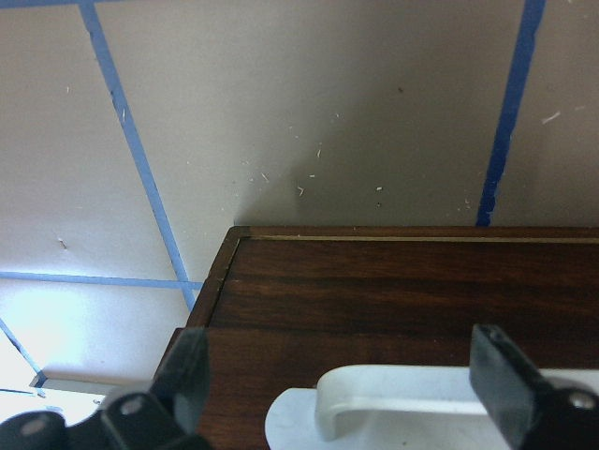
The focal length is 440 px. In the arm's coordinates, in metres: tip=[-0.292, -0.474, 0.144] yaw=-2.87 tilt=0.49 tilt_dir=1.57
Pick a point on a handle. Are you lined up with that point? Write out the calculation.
Handle: at (342, 375)
Where the gripper would land: (361, 139)
Offset right in the picture ~ 0.002 m
Offset up in the picture ~ -0.027 m
Picture right, in the arm's axes = (cos(yaw), sin(yaw)) = (cos(-2.87), sin(-2.87)) = (-0.963, -0.268)
Picture up, in the arm's axes = (-sin(yaw), cos(yaw)) = (0.268, -0.963)
Move = offset right * picture right + offset up * picture up = 0.002 * (-0.963, -0.268) + (-0.027) * (0.268, -0.963) = (-0.009, 0.025) m
Goal = tip + move = (-0.292, -0.474) + (-0.009, 0.025) = (-0.301, -0.449) m
Distance to move = sqrt((-0.009)**2 + 0.025**2) = 0.027 m
Lined up (within 0.02 m)? 0.027 >= 0.02, so no
